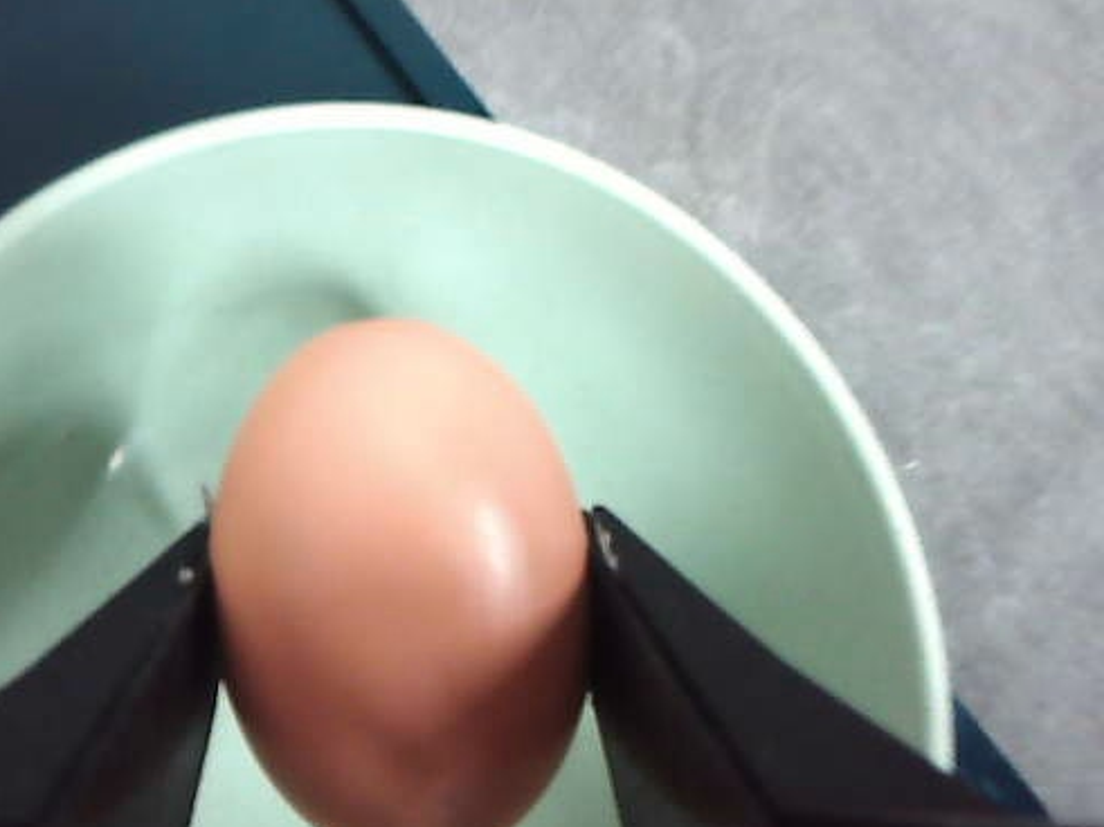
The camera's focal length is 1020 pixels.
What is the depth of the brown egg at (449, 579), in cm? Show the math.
Physical size ≈ 3.8 cm
Opposite edges: (214, 579), (583, 579)
Apparent size = 583 - 214 = 369 px
Depth = focal length * physical size / apparent size = 1020 * 3.8 / 369 = 10.5 cm
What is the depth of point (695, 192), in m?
0.221
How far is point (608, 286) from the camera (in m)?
0.152
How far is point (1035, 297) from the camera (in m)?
0.233
